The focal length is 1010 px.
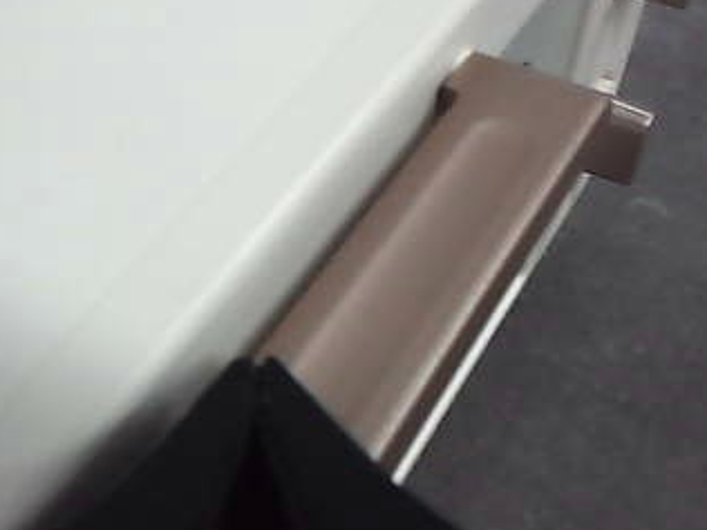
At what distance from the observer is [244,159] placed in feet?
0.495

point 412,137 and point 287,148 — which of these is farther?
point 412,137

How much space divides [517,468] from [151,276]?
23.6 centimetres

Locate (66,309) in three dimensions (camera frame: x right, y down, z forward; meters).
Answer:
(-0.038, 0.006, 0.132)

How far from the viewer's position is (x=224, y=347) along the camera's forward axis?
141 mm

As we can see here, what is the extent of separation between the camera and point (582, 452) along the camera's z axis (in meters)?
0.354

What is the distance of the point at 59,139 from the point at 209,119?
0.023 m

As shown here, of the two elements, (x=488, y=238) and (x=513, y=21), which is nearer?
(x=488, y=238)

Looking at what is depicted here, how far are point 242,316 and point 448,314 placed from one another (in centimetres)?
3.0

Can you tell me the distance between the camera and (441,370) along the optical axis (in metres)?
0.150

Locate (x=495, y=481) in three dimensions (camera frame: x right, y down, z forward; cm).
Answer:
(4.6, 7.1, 34.6)

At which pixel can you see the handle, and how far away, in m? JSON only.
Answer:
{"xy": [450, 258], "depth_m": 0.158}

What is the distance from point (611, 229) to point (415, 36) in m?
0.264

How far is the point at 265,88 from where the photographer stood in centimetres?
16.1

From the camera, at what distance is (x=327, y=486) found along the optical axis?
9.7 cm

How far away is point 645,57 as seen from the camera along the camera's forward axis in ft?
1.588

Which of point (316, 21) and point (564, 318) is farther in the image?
point (564, 318)

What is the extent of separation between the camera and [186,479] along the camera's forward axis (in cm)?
9.8
